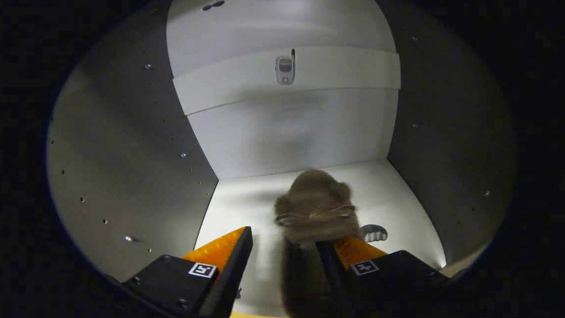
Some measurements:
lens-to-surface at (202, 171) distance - 0.260 meters
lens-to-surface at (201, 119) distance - 0.230 meters
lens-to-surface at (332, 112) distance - 0.232 meters
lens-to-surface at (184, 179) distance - 0.205 meters
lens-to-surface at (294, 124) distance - 0.244 meters
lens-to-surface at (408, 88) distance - 0.165 meters
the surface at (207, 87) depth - 0.198 meters
